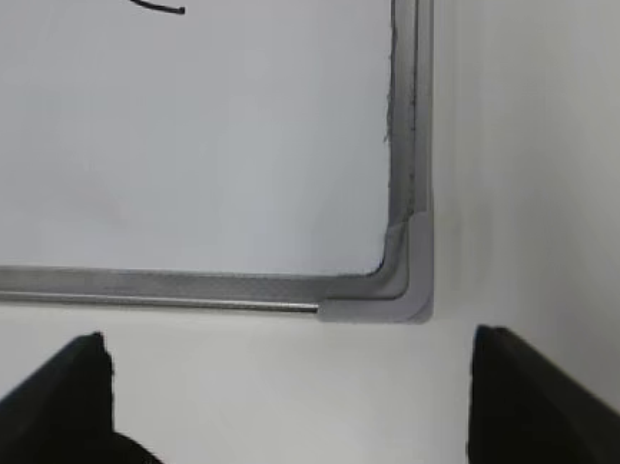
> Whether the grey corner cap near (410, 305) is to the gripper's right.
Yes.
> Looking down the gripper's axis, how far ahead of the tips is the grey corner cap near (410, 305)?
Roughly 0.151m.
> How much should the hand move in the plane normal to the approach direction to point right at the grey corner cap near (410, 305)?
Right: 0.054m, down: 0.076m.
